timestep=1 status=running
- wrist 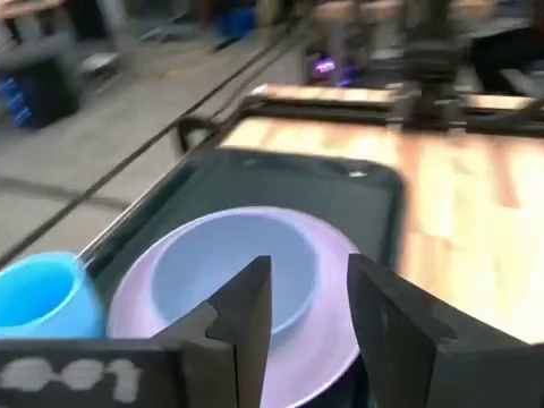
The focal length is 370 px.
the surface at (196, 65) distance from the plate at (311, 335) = 432.0 centimeters.
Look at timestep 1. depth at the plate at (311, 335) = 33.8 centimeters.
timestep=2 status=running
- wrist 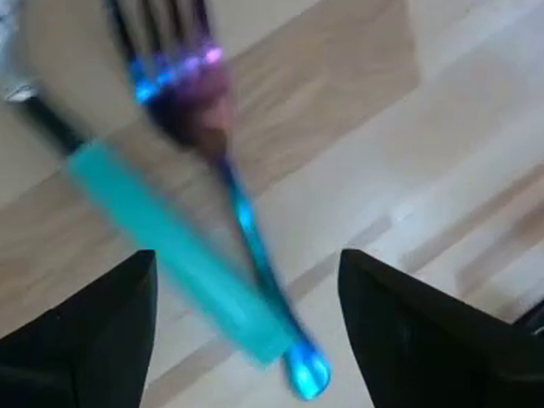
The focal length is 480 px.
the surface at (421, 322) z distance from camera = 7.7 centimeters.
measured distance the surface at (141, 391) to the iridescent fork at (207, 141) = 7.5 centimeters.
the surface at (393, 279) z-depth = 9.2 centimeters.
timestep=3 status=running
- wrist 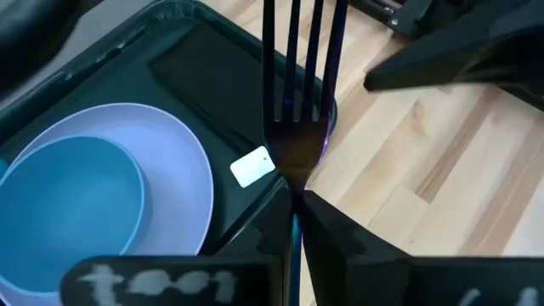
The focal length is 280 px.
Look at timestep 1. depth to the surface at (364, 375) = 30.8 centimeters.
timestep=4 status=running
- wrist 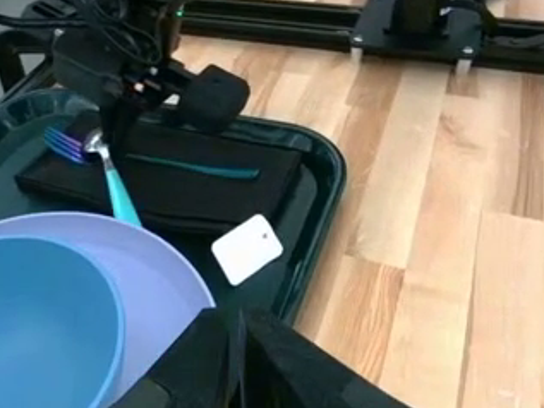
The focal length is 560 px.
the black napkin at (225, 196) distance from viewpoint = 45.1 centimeters.
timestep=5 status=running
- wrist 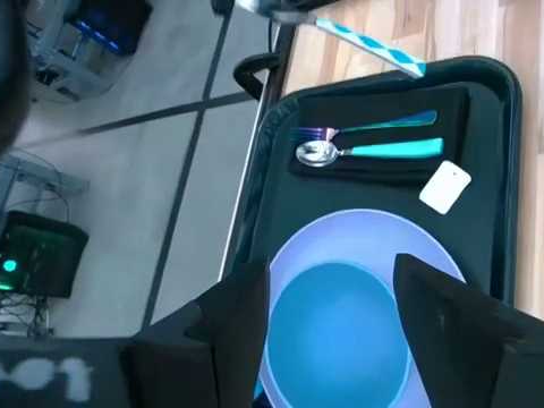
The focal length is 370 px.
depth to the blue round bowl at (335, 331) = 39.3 centimeters.
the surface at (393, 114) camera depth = 44.6 centimeters.
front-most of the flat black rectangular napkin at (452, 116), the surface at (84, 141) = The flat black rectangular napkin at (452, 116).
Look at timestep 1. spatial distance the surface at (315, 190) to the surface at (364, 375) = 29.1 centimeters.
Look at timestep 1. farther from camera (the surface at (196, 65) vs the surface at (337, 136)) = The surface at (196, 65).
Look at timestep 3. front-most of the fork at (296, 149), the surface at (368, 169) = The fork at (296, 149).
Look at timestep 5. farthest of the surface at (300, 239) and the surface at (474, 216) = The surface at (300, 239).
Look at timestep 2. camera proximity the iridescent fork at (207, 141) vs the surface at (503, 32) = The iridescent fork at (207, 141).
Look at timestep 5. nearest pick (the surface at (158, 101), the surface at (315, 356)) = The surface at (315, 356).
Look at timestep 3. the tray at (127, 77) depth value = 41.1 centimeters.
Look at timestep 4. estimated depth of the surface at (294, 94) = 58.1 centimeters.
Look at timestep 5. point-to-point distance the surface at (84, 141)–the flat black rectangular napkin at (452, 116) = 334.3 centimeters.
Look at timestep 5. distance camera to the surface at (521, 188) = 34.1 centimeters.
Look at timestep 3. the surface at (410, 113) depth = 38.1 centimeters.
